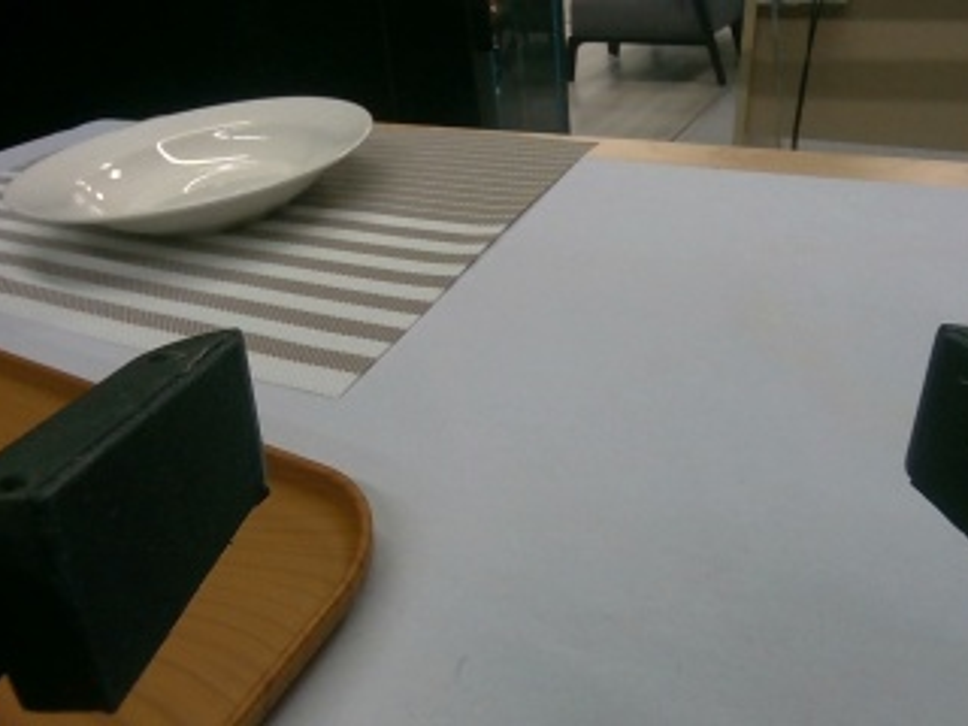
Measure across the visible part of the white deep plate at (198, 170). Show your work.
Actual size ~ 19.3 cm
Edge pixels: (12, 208), (365, 137)
Apparent size = sqrt((365 - 12)**2 + (208 - 137)**2) = 360 px
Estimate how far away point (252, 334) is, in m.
0.29
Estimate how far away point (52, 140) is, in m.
0.59
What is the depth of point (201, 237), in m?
0.38
